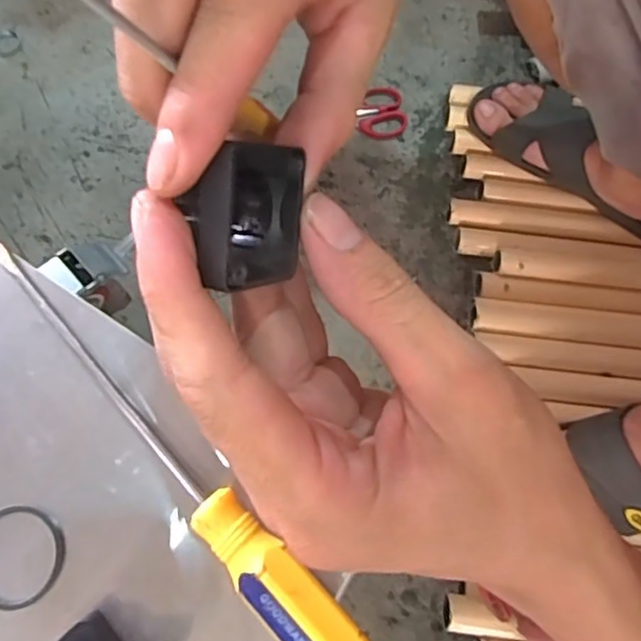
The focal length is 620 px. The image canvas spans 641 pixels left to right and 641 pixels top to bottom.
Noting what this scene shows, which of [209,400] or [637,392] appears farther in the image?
[637,392]

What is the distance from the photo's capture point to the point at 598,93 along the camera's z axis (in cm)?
38.6

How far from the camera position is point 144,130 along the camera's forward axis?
66.5 centimetres

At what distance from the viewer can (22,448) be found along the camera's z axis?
0.243 metres

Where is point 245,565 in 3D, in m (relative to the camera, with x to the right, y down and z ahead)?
(-0.027, 0.082, 0.223)

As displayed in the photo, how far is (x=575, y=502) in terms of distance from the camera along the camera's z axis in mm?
175

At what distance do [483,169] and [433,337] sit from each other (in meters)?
0.549

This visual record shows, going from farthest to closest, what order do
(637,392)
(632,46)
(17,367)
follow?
(637,392) > (632,46) > (17,367)

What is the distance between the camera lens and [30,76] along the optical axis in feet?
2.209

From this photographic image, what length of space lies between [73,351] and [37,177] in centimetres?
47.8

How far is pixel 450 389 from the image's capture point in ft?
0.520

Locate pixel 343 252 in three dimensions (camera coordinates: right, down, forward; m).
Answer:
(0.006, -0.019, 0.163)

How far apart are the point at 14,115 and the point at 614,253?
0.666 meters

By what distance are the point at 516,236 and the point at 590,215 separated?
8.8 cm

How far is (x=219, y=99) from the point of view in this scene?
129 millimetres

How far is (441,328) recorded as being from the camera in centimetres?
16.3

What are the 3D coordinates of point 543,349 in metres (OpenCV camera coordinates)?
(0.208, 0.023, 0.599)

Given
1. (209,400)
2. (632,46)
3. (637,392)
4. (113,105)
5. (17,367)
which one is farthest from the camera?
(113,105)

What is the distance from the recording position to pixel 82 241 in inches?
24.87

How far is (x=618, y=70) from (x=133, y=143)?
1.612 ft

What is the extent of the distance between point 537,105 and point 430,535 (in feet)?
1.962

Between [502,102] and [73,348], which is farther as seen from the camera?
[502,102]
